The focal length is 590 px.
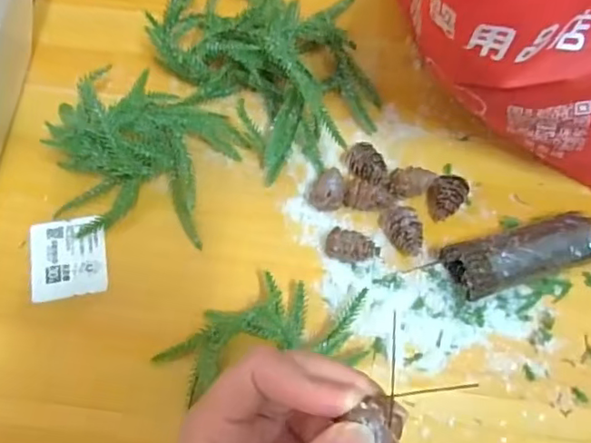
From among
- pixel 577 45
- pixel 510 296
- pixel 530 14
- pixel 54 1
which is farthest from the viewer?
pixel 54 1

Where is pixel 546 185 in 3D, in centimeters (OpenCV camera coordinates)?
(19.2, -2.7, 45.5)

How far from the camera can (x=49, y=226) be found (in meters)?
0.403

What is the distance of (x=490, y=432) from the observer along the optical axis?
0.357m

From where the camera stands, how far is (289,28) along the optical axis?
468 mm

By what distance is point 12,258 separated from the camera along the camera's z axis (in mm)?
390

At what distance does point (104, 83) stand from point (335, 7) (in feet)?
0.711

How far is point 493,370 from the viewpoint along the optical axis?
37.5 centimetres

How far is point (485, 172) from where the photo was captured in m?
0.454

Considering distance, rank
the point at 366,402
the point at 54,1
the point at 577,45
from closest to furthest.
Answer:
the point at 366,402 < the point at 577,45 < the point at 54,1

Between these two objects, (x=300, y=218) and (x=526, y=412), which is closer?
(x=526, y=412)

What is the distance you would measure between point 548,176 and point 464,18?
19.7 centimetres

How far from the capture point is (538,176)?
45.8 centimetres

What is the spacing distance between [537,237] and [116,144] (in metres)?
0.292

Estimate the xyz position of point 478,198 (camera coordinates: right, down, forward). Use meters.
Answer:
(0.137, -0.017, 0.443)

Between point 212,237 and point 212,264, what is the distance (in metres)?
0.020

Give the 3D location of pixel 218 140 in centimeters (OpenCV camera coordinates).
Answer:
(-5.8, -6.1, 44.1)

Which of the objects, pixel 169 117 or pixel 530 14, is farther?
pixel 169 117

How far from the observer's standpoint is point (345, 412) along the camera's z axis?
20.1cm

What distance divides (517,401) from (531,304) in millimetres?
68

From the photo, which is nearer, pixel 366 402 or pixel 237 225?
pixel 366 402

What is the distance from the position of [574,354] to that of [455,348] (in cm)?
7.8

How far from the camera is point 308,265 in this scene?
40.2cm
